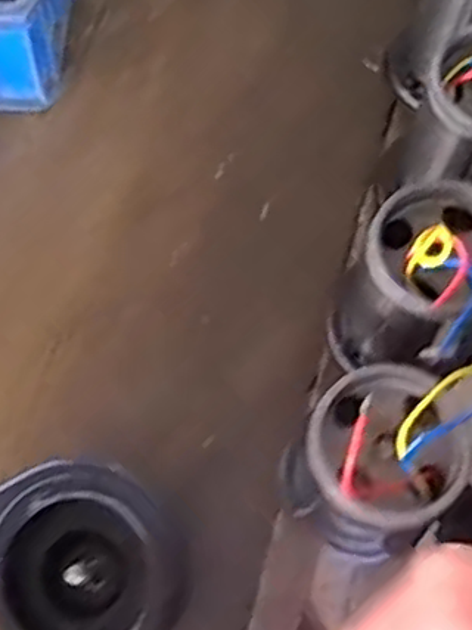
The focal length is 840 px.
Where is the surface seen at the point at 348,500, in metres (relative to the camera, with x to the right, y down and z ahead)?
(0.062, 0.104, 0.487)

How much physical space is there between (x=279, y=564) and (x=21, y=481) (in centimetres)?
25.0

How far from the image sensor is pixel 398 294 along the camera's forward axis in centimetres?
53.4

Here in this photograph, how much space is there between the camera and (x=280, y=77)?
0.807 meters

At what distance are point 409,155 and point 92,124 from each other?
0.998ft

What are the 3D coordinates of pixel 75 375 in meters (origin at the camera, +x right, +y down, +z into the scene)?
(-0.139, 0.052, 0.716)

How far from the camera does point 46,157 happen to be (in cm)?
80.9

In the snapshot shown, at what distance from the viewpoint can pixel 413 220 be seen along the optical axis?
1.843ft

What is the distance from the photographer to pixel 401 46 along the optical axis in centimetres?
78.5

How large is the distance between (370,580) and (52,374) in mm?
303

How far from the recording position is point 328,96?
2.627ft

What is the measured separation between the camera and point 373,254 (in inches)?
21.46

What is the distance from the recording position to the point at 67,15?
0.830 m

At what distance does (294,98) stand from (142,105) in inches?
5.78

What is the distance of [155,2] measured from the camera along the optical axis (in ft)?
2.714

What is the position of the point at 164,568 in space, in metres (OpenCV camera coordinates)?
(-0.043, 0.146, 0.489)
